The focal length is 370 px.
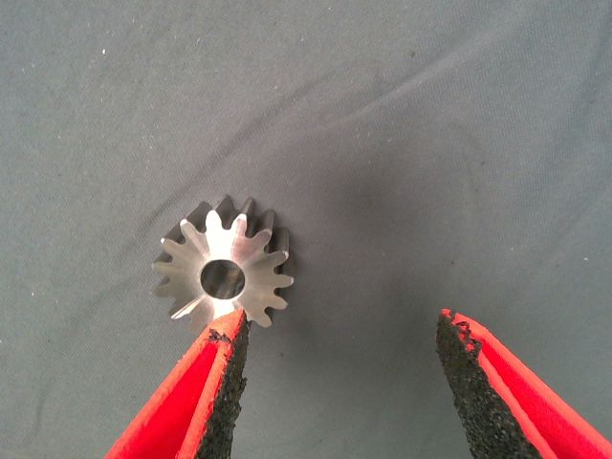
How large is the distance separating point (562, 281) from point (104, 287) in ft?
0.682

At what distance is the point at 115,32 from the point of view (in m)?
0.130

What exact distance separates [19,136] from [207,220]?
86mm

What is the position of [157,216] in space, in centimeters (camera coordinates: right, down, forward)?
(-6.4, -0.3, 15.2)

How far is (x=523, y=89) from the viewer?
0.143 metres

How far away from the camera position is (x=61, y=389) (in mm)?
174

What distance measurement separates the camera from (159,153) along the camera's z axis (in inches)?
5.66

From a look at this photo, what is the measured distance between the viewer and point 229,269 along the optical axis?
0.458ft

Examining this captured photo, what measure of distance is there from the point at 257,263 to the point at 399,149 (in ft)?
0.237

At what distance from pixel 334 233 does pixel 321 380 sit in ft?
0.249

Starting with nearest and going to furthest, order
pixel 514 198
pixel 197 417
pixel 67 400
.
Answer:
pixel 197 417, pixel 514 198, pixel 67 400

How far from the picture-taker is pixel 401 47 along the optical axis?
5.37 inches

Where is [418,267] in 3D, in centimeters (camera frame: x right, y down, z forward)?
(4.8, 1.9, 16.4)

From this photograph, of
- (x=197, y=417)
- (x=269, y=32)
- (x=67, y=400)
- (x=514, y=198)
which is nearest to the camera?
(x=197, y=417)

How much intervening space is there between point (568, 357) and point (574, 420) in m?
0.150

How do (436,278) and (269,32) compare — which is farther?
(436,278)

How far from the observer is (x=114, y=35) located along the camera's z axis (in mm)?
131

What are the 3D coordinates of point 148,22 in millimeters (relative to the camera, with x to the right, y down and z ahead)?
(-58, -72, 130)

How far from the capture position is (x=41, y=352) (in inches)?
6.61

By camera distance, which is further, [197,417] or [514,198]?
[514,198]

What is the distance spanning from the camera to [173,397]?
6.6cm

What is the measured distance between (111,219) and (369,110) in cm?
11.4

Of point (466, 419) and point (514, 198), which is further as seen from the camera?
point (514, 198)
